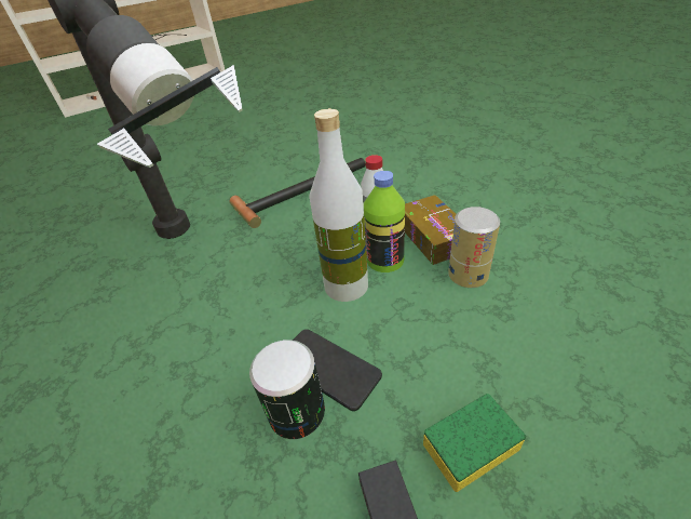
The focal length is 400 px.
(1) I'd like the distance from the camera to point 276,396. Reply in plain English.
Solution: Roughly 42.6 cm.
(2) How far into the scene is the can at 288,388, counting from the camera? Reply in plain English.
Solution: 42.7 cm.
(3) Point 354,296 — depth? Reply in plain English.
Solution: 66.0 cm from the camera.
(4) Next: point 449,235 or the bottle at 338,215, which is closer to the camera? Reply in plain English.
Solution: Pretty sure it's the bottle at 338,215.
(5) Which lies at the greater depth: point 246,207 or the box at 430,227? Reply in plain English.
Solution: That's point 246,207.
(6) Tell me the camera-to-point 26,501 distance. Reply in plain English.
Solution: Maybe 46.9 cm.
